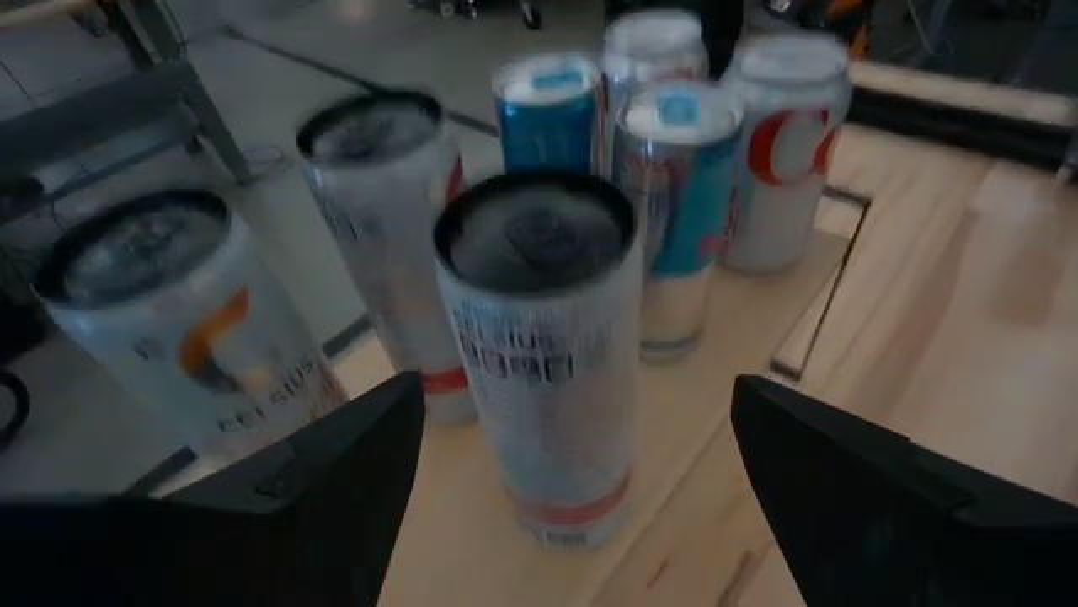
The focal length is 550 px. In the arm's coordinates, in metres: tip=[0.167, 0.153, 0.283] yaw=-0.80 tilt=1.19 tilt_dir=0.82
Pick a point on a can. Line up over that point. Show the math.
Can: at (159, 289)
Going straight down, the gripper lands: below the image
Gap right in the image ≈ -0.113 m
Gap up in the image ≈ 0.041 m
Image right, in the arm's axes = (cos(yaw), sin(yaw)) = (cos(-0.80), sin(-0.80)) = (0.697, -0.717)
Image up, in the arm's axes = (-sin(yaw), cos(yaw)) = (0.717, 0.697)
Move = gap right × image right + gap up × image up = -0.113 × (0.697, -0.717) + 0.041 × (0.717, 0.697) = (-0.049, 0.110) m
Target = tip + move = (0.167, 0.153) + (-0.049, 0.110) = (0.118, 0.263) m
Distance to move = √((-0.049)² + 0.110²) = 0.120 m
Lined up already (within 0.02 m)? 0.120 ≥ 0.02, so no
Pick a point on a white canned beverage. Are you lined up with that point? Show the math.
White canned beverage: at (536, 243)
Going straight down, the gripper lands: below the image
Gap right in the image ≈ -0.011 m
Gap up in the image ≈ 0.047 m
Image right, in the arm's axes = (cos(yaw), sin(yaw)) = (cos(-0.80), sin(-0.80)) = (0.697, -0.717)
Image up, in the arm's axes = (-sin(yaw), cos(yaw)) = (0.717, 0.697)
Move = gap right × image right + gap up × image up = -0.011 × (0.697, -0.717) + 0.047 × (0.717, 0.697) = (0.026, 0.041) m
Target = tip + move = (0.167, 0.153) + (0.026, 0.041) = (0.193, 0.194) m
Distance to move = √(0.026² + 0.041²) = 0.049 m
Lined up (within 0.02 m)? 0.049 ≥ 0.02, so no
